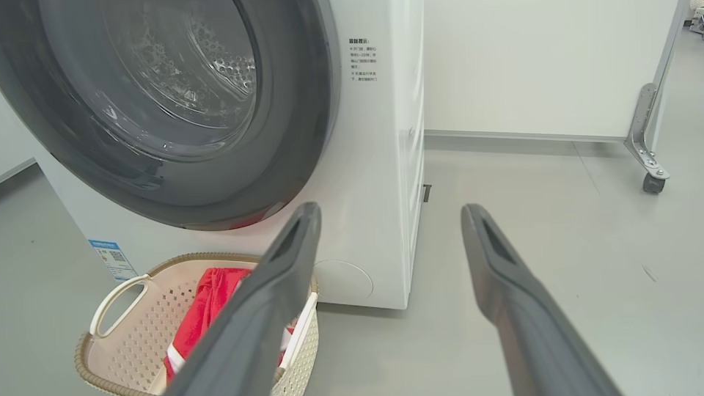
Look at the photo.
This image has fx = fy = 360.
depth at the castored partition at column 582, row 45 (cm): 86.5
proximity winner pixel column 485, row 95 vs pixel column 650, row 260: pixel column 650, row 260
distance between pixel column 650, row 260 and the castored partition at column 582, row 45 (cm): 55.0
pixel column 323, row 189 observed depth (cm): 49.8
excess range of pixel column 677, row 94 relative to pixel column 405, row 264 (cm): 80.0
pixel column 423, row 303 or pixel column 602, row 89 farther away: pixel column 602, row 89
